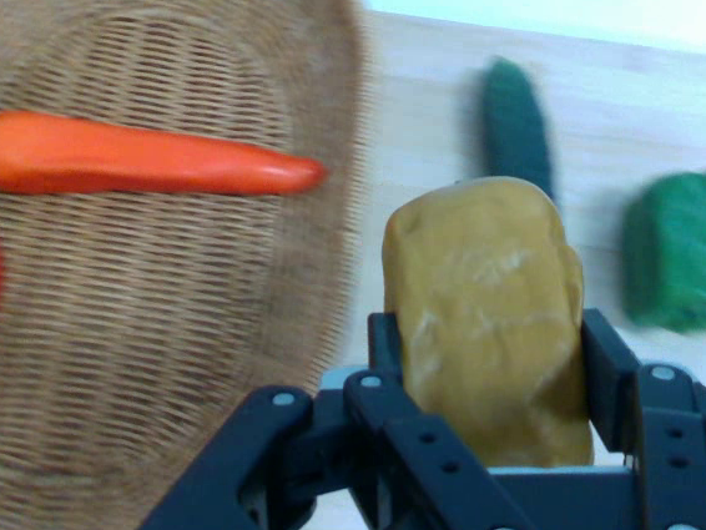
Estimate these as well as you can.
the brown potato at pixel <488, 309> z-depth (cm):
18
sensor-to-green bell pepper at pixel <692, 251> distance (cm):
37
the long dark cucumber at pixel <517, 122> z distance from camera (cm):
42
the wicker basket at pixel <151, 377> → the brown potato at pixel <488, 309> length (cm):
25
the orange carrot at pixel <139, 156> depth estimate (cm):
40
